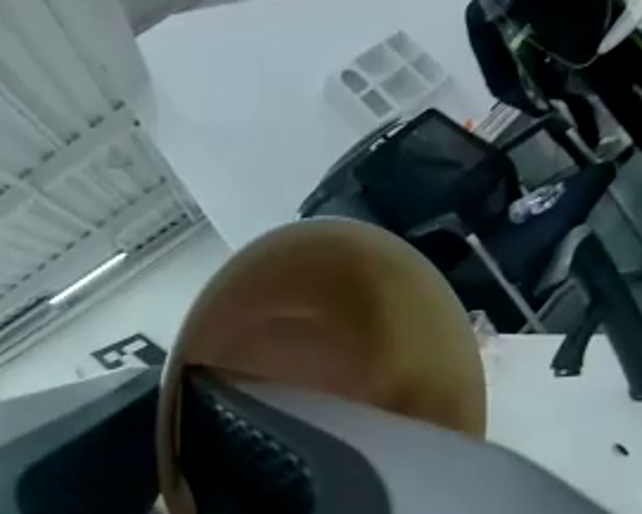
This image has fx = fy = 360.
**Question:** Calculate the distance from the point at (493,344) to the point at (13,313). (Unit: metres)
**Answer:** approx. 5.44 meters

**Question:** I want to know how far the point at (159,304) is from the camera. (Unit: metres)
**Answer:** approx. 5.03 meters

**Question:** How far is the point at (347,84) from me, looking through this camera? (Unit: metres)
**Answer:** approx. 2.99 meters

**Question:** Tell which is farther away: the point at (13,313) or the point at (306,124).
**Answer:** the point at (13,313)

**Question:** is the point at (344,48) behind the point at (493,344) depth-wise
**Answer:** yes

**Question:** Quick one: depth of the point at (181,145)? (Unit: metres)
**Answer:** approx. 2.02 meters

**Question:** How far is the point at (306,124) to the point at (344,48)? (Unit: metres)
**Answer:** approx. 0.97 meters

